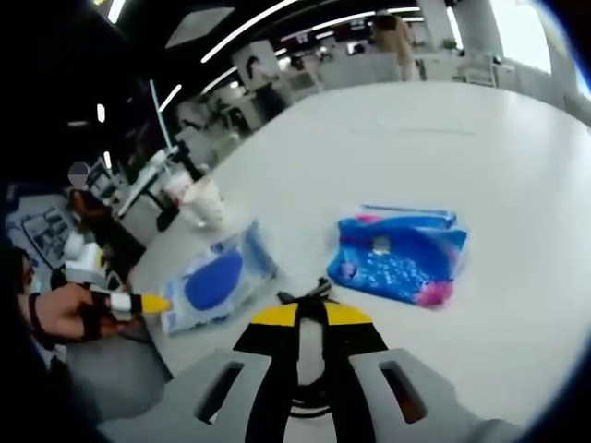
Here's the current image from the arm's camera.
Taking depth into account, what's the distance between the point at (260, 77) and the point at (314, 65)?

about 1.06 metres

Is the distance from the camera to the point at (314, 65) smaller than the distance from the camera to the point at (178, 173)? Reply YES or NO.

NO

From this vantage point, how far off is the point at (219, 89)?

about 3.16 metres

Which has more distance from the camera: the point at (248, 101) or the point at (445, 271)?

the point at (248, 101)

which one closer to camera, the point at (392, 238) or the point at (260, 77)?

the point at (392, 238)

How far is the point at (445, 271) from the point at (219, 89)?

about 4.48 metres

